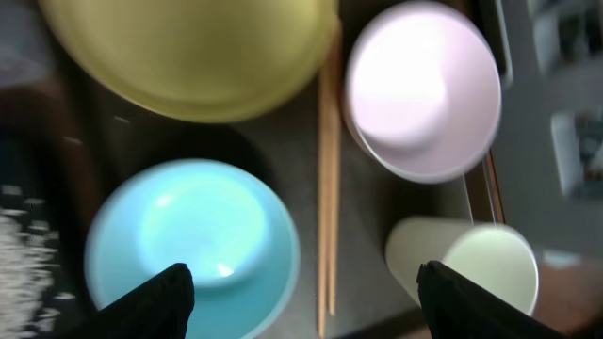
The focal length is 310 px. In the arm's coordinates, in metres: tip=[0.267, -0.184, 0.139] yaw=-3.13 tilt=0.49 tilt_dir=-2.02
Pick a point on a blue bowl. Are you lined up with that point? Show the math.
Blue bowl: at (193, 215)
Going straight down, the gripper lands at: (259, 211)
Error right in the picture ≈ -0.048 m
Error up in the picture ≈ -0.002 m
Picture right, in the arm's axes = (cos(yaw), sin(yaw)) = (cos(-3.13), sin(-3.13)) = (-1.000, -0.012)
Picture up, in the arm's axes = (-sin(yaw), cos(yaw)) = (0.012, -1.000)
Move = error right · picture right + error up · picture up = -0.048 · (-1.000, -0.012) + (-0.002) · (0.012, -1.000) = (0.048, 0.003) m
Goal = tip + move = (0.267, -0.184) + (0.048, 0.003) = (0.315, -0.181) m
Length of the move = √(0.048² + 0.003²) = 0.048 m
Lined up (within 0.02 m)? 0.048 ≥ 0.02, so no
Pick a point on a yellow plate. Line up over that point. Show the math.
Yellow plate: at (208, 60)
Going straight down, the gripper lands at: (259, 211)
Error right in the picture ≈ -0.038 m
Error up in the picture ≈ 0.111 m
Picture right, in the arm's axes = (cos(yaw), sin(yaw)) = (cos(-3.13), sin(-3.13)) = (-1.000, -0.012)
Picture up, in the arm's axes = (-sin(yaw), cos(yaw)) = (0.012, -1.000)
Move = error right · picture right + error up · picture up = -0.038 · (-1.000, -0.012) + 0.111 · (0.012, -1.000) = (0.039, -0.111) m
Goal = tip + move = (0.267, -0.184) + (0.039, -0.111) = (0.306, -0.295) m
Length of the move = √(0.039² + (-0.111)²) = 0.118 m
Lined up before the move (within 0.02 m)? 0.118 ≥ 0.02, so no
